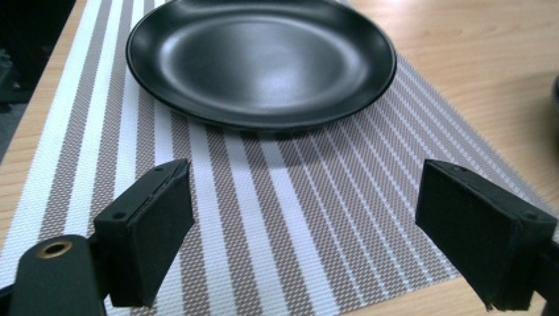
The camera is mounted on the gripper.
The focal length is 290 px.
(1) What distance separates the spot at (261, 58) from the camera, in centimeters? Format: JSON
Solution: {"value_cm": 25.8}
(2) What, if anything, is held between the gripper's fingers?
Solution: The gripper isn't holding anything; its fingers are open and empty.
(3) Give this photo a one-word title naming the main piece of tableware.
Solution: Plate
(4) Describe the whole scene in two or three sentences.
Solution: A dark, shiny, empty plate rests on a grey and white striped placemat, which lies on a light wood surface. Two black gripper fingers reach in from the lower left and lower right, and part of another dark object shows at the right edge.
